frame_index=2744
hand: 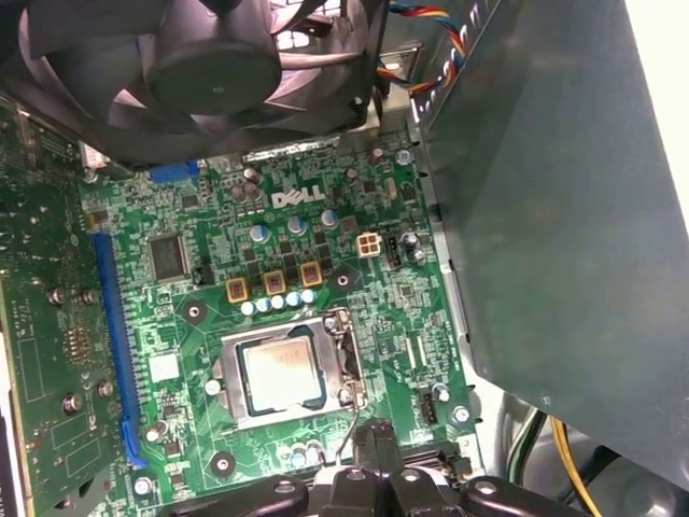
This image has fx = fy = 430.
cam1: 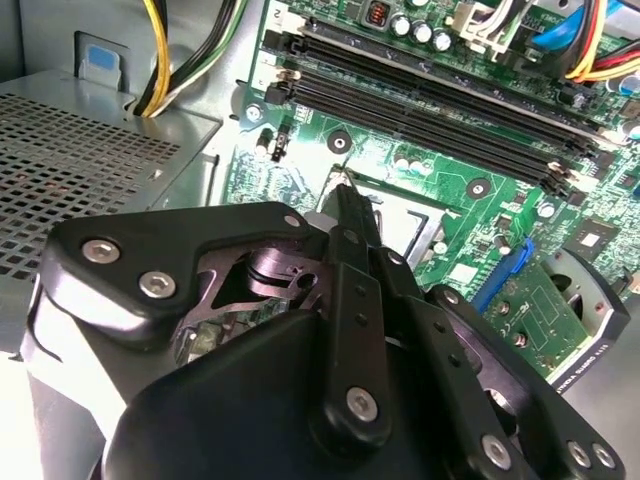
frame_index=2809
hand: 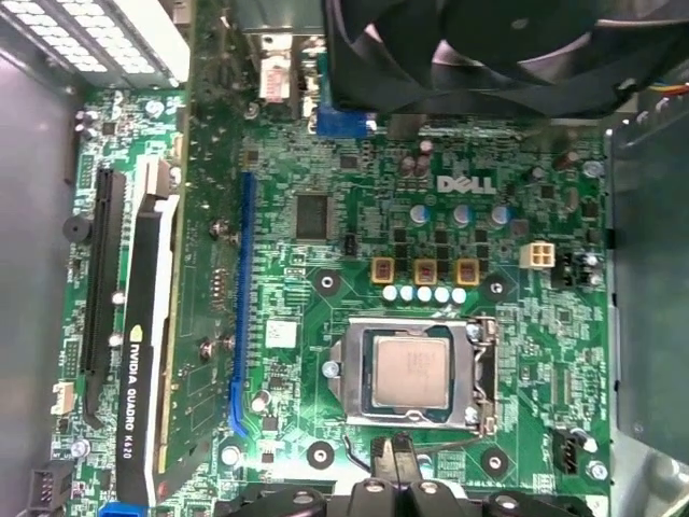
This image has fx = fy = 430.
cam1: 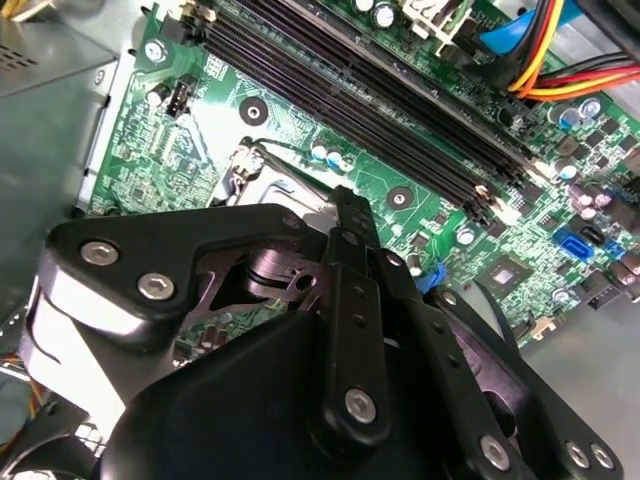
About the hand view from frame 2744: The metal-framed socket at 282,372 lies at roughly 20 centimeters from the camera.
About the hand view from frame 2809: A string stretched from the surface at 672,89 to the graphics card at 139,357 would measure 21 centimeters.
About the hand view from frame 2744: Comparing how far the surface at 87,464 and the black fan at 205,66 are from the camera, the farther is the surface at 87,464.
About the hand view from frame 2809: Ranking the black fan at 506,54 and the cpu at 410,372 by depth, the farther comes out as the cpu.
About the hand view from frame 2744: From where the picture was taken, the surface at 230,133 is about 16 centimeters away.
